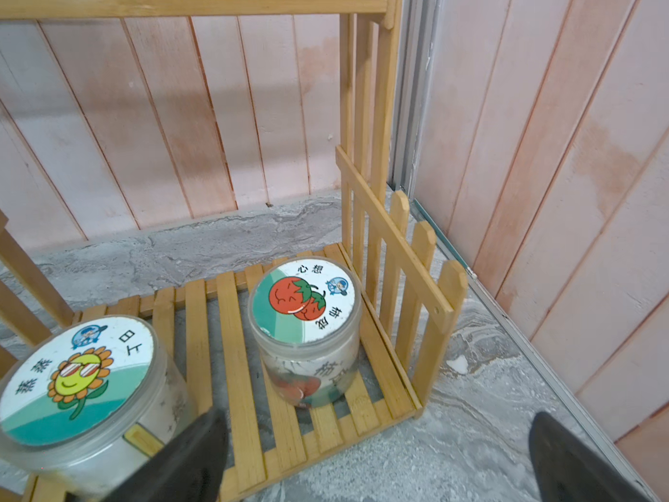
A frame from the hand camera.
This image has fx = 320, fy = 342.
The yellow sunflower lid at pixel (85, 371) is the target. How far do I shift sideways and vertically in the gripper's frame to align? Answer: 17.7 cm left, 6.4 cm down
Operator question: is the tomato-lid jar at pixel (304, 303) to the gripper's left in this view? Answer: Yep
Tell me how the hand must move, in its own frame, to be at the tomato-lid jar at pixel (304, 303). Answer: 5.6 cm left, 5.8 cm down, 13.6 cm forward
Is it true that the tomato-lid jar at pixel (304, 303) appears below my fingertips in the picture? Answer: Nope
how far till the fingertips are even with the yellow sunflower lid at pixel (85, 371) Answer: ~7.8 cm
